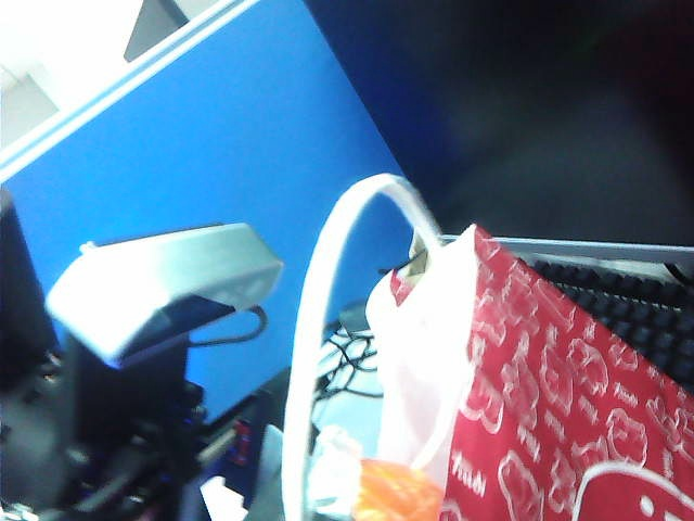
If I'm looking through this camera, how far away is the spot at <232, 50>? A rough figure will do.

25 in

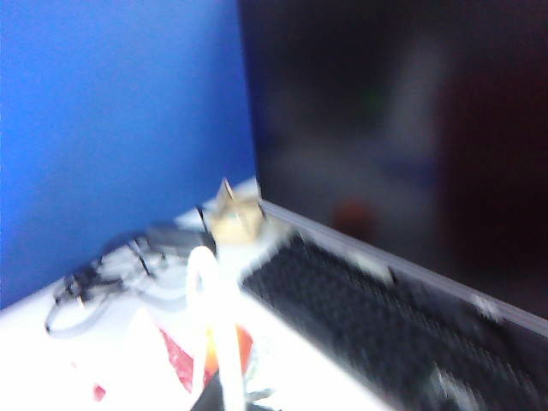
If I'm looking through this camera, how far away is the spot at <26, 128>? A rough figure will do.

22 in

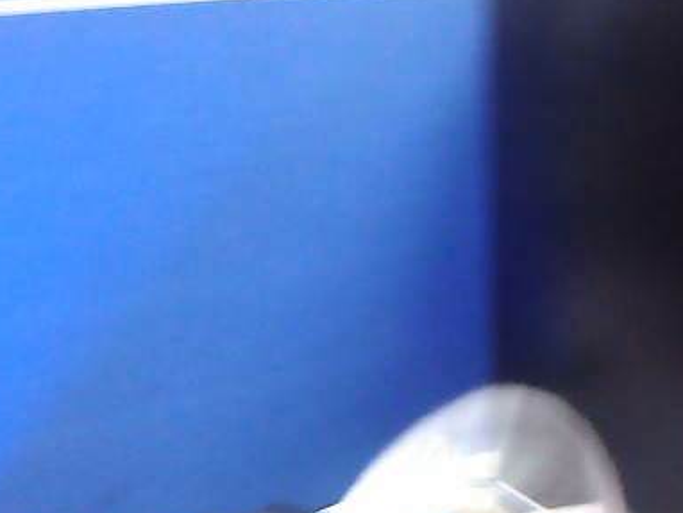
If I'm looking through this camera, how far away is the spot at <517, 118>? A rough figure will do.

16 in

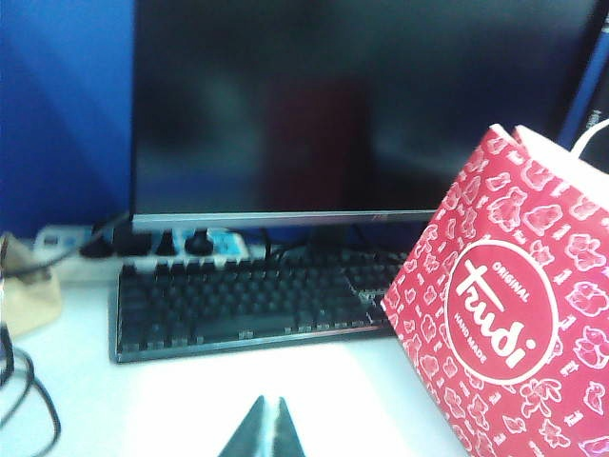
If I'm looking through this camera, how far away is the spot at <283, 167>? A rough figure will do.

19 in

